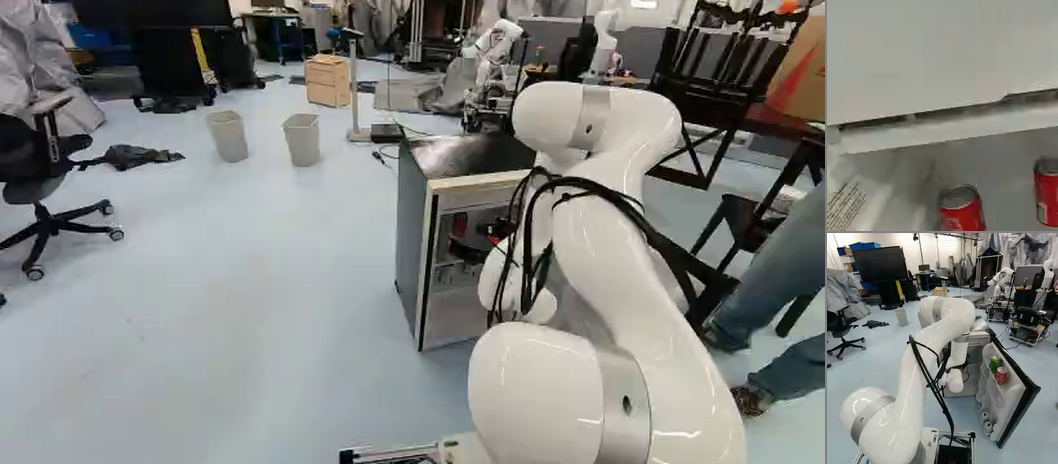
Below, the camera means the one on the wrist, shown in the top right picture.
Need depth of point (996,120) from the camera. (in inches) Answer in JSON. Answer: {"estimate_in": 8.1}
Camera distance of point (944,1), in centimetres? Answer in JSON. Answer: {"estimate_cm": 17.5}
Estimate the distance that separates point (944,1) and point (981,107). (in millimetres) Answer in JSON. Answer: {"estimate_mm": 70}
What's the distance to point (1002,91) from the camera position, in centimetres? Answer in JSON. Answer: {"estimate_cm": 19.1}
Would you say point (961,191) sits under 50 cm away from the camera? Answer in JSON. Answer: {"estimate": true}
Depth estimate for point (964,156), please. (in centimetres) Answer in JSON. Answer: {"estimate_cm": 53.0}
